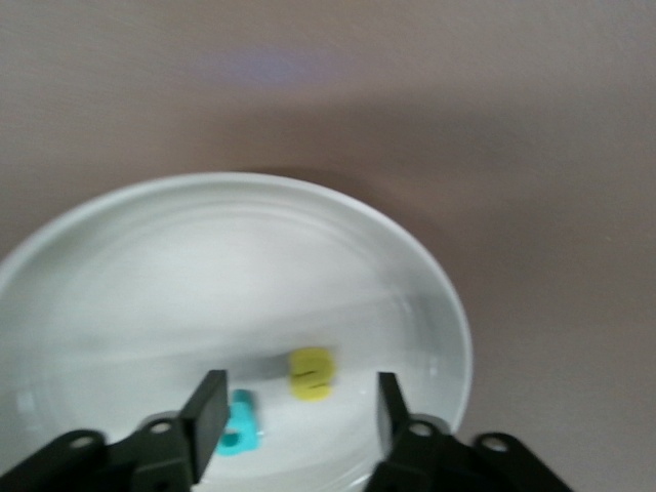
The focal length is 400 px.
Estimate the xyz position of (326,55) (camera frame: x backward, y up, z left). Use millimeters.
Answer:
(-145, 71, 2)

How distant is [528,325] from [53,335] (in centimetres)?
21.5

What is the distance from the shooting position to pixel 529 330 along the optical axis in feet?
0.669

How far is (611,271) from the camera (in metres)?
0.198

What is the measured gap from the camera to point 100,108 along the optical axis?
140 millimetres

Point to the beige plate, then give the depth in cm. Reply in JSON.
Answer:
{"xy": [409, 267], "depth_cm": 15.8}

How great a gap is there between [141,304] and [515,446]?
14.0 cm

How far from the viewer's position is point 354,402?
0.195 m

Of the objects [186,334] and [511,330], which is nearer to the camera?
[186,334]

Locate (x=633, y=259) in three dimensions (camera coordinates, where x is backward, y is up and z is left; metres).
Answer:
(-0.198, -0.006, -0.153)

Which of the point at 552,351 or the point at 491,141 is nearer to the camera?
the point at 491,141

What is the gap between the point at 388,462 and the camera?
0.308 ft

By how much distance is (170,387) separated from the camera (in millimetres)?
178

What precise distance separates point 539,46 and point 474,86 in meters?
0.030

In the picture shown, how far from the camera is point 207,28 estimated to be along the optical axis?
0.448 feet

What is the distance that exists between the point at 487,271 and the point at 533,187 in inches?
1.69

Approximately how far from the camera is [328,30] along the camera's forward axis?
0.142 metres

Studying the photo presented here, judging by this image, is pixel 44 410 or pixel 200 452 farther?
pixel 44 410
